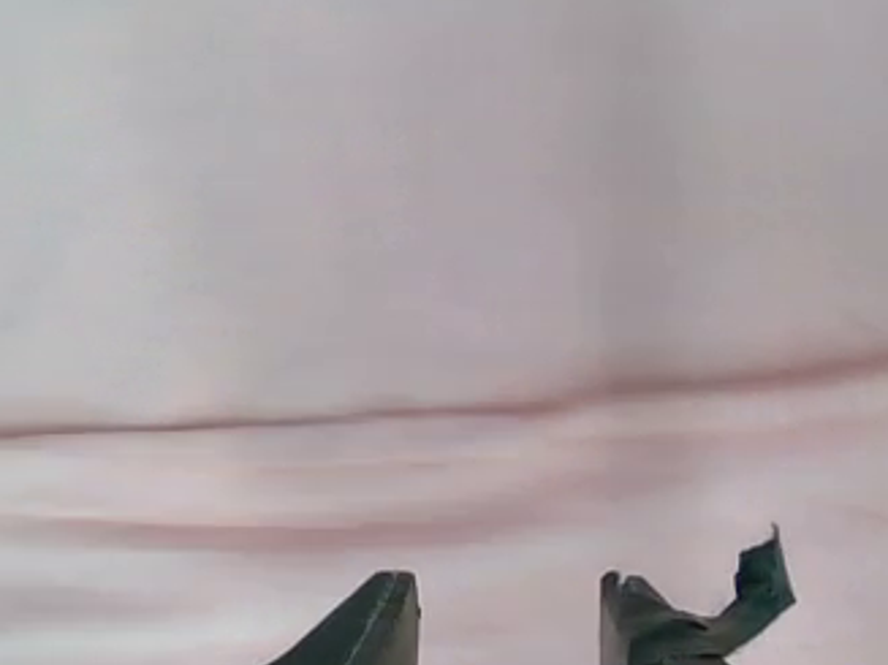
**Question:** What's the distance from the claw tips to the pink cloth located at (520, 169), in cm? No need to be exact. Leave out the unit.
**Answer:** 13

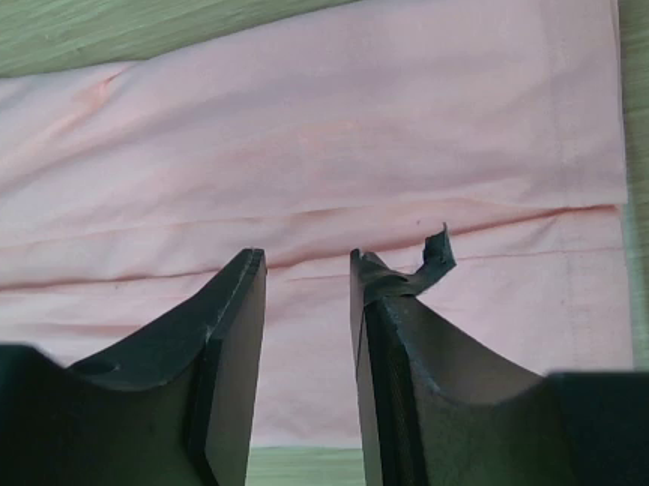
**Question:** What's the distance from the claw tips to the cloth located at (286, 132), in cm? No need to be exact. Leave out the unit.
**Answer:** 16

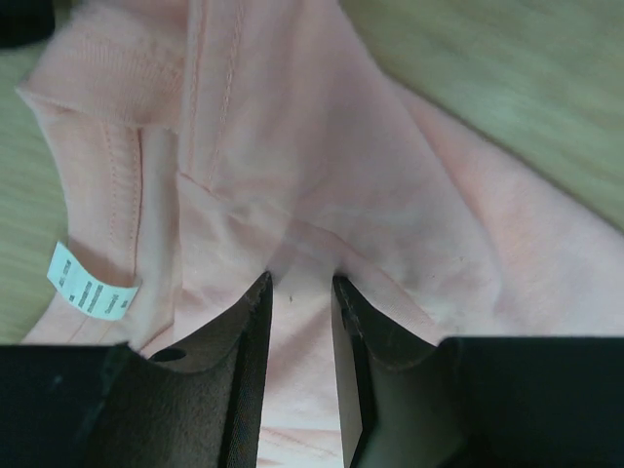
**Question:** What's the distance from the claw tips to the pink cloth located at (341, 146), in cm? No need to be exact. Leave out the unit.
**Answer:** 6

